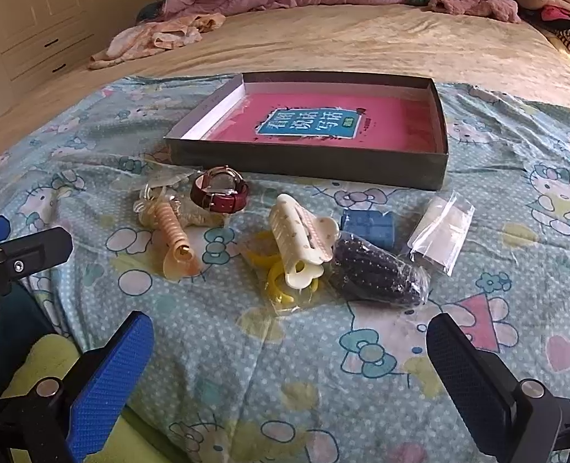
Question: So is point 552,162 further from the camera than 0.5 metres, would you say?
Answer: no

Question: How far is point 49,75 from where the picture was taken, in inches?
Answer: around 68.8 inches

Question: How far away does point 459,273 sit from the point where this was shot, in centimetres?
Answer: around 23.4 centimetres

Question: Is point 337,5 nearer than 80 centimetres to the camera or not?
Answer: no

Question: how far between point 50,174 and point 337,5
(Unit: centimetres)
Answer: around 139.7 centimetres

